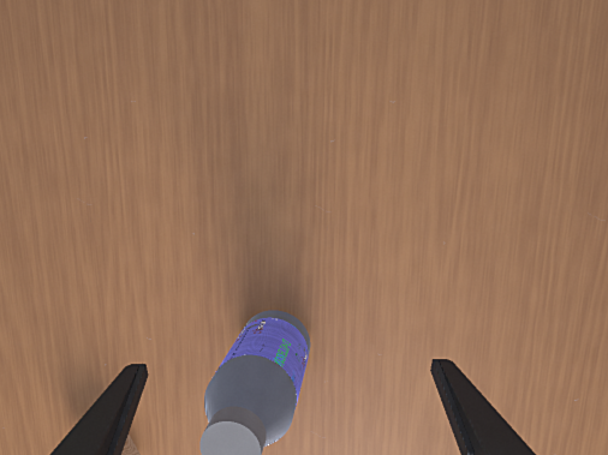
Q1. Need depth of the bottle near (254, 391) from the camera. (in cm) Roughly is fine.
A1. ~24 centimetres.

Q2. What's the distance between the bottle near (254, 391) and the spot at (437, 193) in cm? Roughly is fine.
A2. ~17 centimetres.

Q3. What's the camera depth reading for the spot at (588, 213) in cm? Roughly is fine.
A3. ~30 centimetres.

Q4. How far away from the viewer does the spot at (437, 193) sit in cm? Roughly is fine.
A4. ~31 centimetres.

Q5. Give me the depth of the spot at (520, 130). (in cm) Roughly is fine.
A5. ~30 centimetres.

